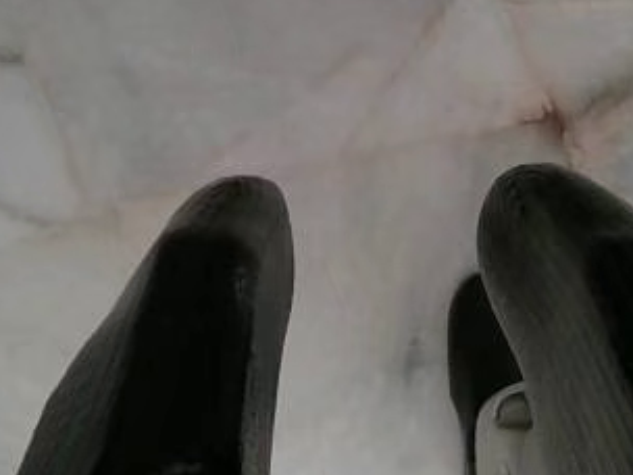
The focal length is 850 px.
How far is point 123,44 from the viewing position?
2.347ft

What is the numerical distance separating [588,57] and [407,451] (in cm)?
33.9

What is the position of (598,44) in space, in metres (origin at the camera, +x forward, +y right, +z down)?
(0.656, 0.225, -0.154)

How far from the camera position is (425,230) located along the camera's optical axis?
67.1 cm

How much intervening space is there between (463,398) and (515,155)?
19.2cm

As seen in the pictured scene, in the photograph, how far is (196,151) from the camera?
70.4cm

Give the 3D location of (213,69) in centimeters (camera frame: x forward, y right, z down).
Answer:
(70.3, -8.8, -14.2)

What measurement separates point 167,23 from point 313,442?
1.198ft

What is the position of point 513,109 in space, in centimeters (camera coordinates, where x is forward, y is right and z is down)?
(66.4, 15.7, -10.2)

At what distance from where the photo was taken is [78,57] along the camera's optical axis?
722 mm

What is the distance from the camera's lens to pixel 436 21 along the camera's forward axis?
0.675m

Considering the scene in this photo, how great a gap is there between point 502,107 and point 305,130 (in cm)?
16.1

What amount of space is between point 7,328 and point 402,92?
0.387 meters

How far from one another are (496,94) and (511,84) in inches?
0.56

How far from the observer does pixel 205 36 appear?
2.311ft

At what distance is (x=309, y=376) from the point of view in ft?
2.233

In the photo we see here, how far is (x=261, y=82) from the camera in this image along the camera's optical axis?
69.6 cm

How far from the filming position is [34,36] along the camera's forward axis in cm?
73.0
